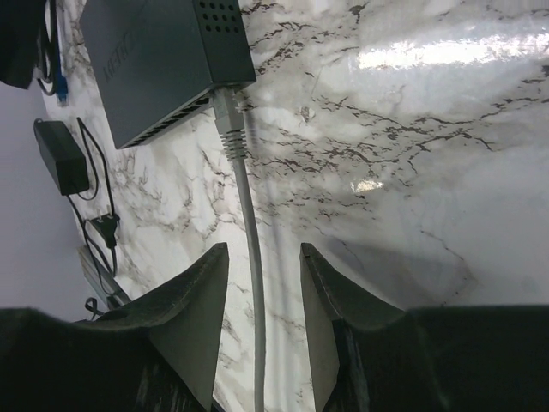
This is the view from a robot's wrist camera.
**How far sideways must you move the gripper to be aligned with the power adapter near 60,154?
[A] 279 millimetres to the left
[B] 279 millimetres to the right**
A

**Tell me the gap between the fingertips and the grey plug near 227,112.
[A] 67 millimetres
[B] 140 millimetres
[C] 293 millimetres
[D] 614 millimetres**
A

**how far do the fingers have to go forward to get to the power adapter near 60,154
[A] 150 millimetres
[B] 260 millimetres**
B

